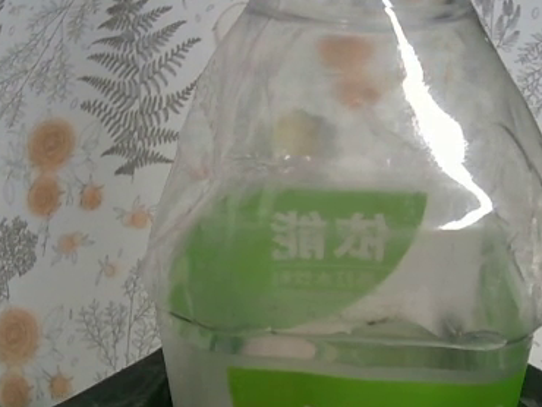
From where this photo was taken, how far away is the spot at (156,66) in centimetres?
45.6 centimeters

How far does the camera sit from the spot at (93,113) in centimetres?
46.1 centimeters

Is it the spot at (32,401) or the spot at (337,305) that's farther from the camera?
The spot at (32,401)

Find the depth of the spot at (258,394). In centimetres, please.
7.2 centimeters

Measured from the camera, is the spot at (136,109) farther than the spot at (511,19)? (Y/N)
Y

